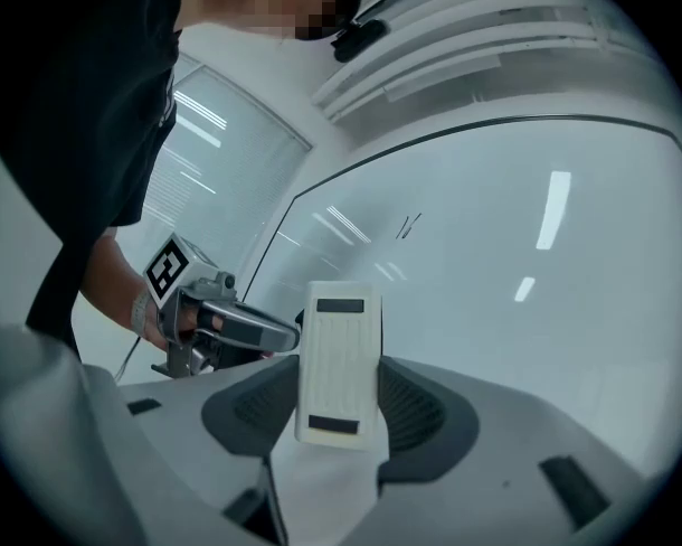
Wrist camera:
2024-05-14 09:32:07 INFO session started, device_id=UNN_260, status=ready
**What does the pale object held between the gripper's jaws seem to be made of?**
Hard plastic

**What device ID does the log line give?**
The device ID is UNN_260.

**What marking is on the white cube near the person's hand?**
A black and white square marker pattern

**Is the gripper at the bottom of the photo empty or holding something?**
It is holding a pale, rectangular object between its jaws.

**Determine whether the point at 329,161 is positioned farther from the camera than the point at 347,290.**
Yes

**camera to the point at 209,314 distance pls**
About 6.0 inches

**How far is the white eraser seen at 339,363 from me, looking through this camera?**
About 4.2 inches

